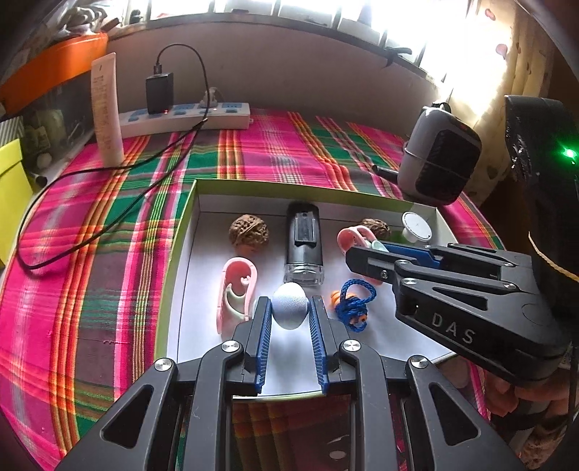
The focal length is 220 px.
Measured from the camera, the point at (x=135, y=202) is 17.0 cm away.
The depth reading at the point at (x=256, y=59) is 34.2 cm.
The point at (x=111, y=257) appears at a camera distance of 13.6 cm.
